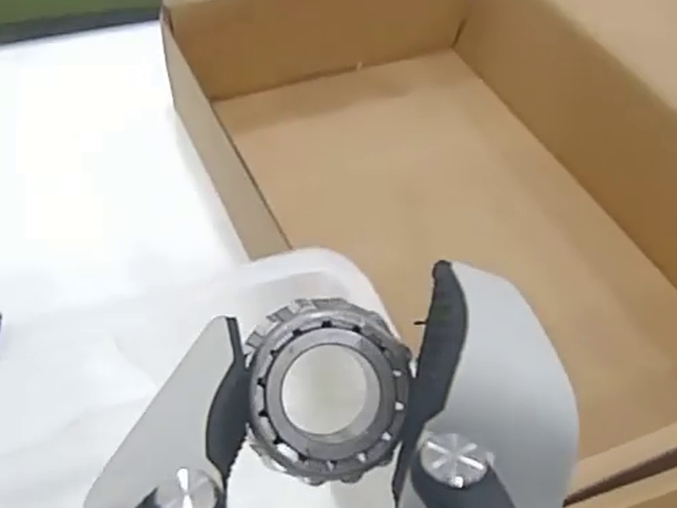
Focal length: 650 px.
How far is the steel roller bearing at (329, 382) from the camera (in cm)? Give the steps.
Real span ~ 3.4 cm
Endpoints: (329, 298), (329, 481)
Apparent span = 481 - 298 = 183 px
Depth = focal length * real span / apparent span = 650 * 3.4 / 183 = 12.1 cm
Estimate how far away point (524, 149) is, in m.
0.386
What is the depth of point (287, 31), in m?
0.390
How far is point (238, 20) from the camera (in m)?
0.373
